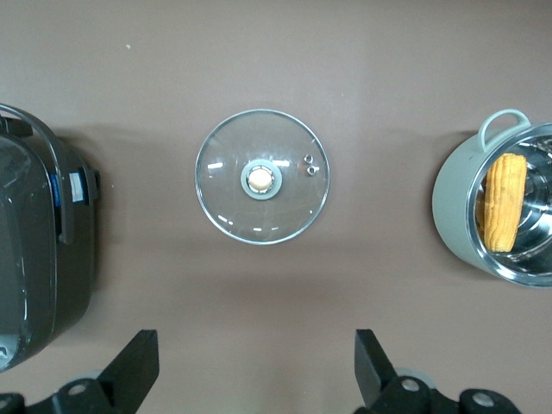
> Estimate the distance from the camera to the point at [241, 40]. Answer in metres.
0.570 m.
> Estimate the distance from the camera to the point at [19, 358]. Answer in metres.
0.479 m.
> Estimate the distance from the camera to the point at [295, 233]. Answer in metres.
0.607 m.
